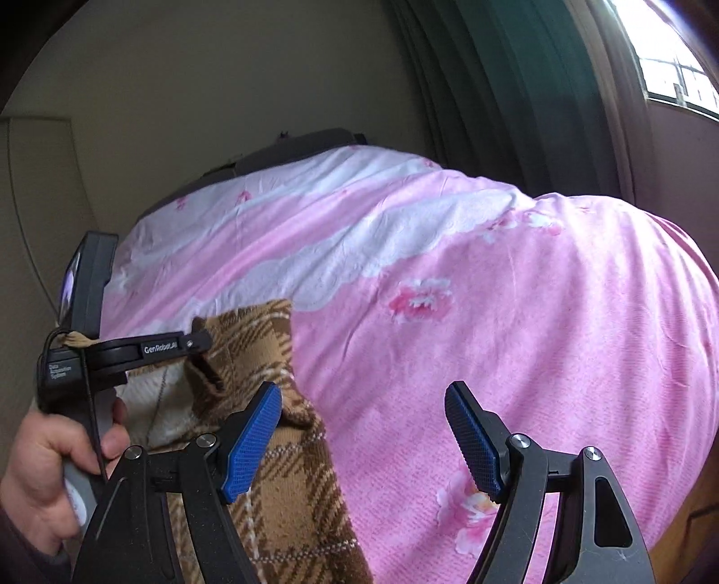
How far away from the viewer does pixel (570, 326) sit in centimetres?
19.8
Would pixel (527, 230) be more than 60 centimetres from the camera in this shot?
No
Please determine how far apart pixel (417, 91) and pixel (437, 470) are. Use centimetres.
253.3
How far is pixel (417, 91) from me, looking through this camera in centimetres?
175.7
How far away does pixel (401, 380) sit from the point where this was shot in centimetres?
23.1
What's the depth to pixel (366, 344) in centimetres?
27.3
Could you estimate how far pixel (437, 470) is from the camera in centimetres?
16.4
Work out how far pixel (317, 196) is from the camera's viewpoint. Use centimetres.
58.1
